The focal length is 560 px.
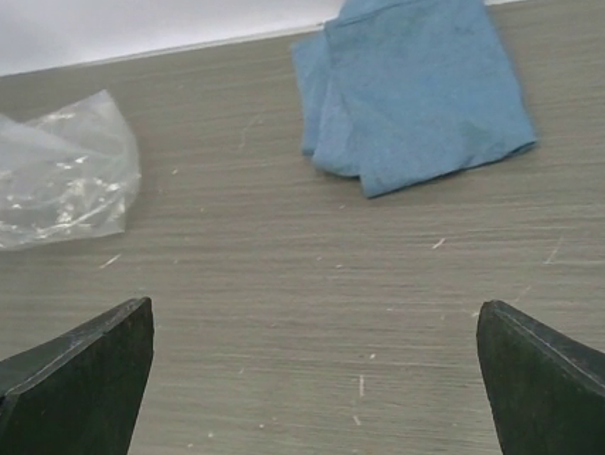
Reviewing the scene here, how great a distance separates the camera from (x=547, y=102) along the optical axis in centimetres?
51.1

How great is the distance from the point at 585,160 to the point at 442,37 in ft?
0.61

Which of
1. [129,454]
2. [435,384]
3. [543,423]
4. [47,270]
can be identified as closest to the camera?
[543,423]

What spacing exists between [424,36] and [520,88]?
0.356 ft

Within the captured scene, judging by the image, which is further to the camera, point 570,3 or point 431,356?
point 570,3

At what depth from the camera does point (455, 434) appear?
383mm

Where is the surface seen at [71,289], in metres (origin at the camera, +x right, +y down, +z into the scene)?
(-0.242, 0.066, 0.588)

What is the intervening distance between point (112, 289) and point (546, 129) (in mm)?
445

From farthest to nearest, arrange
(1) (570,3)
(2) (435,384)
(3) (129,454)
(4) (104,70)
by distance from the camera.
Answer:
(4) (104,70)
(1) (570,3)
(3) (129,454)
(2) (435,384)

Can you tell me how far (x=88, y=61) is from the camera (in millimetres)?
836

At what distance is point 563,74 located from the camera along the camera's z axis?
20.62 inches

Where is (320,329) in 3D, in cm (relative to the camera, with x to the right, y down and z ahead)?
(1.6, 8.6, 46.4)

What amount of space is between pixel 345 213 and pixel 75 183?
31.8 cm

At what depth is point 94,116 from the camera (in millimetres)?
699

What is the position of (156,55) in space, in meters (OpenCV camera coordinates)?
(-0.201, -0.236, 0.780)

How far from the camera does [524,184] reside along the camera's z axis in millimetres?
472

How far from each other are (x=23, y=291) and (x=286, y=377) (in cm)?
33.8

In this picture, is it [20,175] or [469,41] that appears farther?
[20,175]

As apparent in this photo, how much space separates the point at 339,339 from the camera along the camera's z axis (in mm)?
454

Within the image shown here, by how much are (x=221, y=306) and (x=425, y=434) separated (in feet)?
0.71

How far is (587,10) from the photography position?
559 millimetres

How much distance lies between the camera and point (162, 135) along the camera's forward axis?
26.63 inches

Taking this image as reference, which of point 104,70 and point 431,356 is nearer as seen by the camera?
point 431,356
